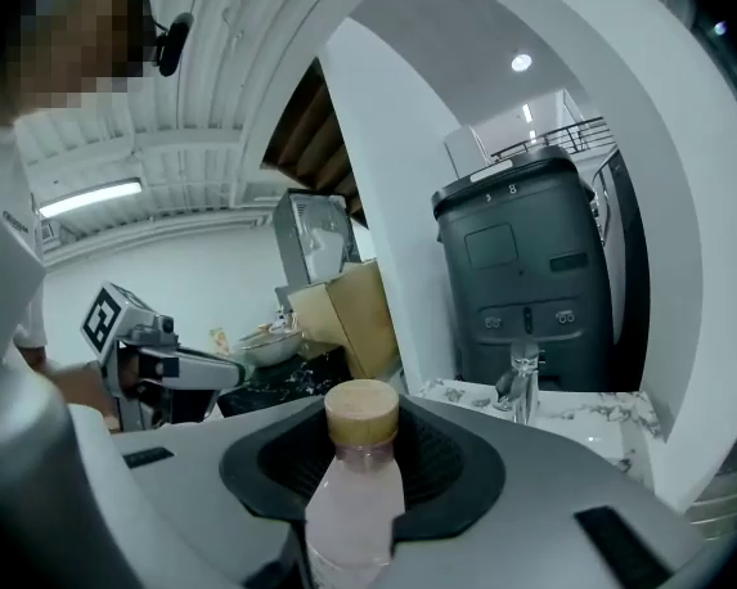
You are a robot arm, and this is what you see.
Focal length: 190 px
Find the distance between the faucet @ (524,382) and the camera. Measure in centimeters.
The faucet @ (524,382) sits about 22.9 centimeters away.
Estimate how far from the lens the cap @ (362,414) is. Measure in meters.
I'd say 0.080 meters.
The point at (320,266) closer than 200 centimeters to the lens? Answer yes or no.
Yes
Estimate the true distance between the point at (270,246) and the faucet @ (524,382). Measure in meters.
My estimate is 3.432 meters.
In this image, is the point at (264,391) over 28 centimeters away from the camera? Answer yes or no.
Yes
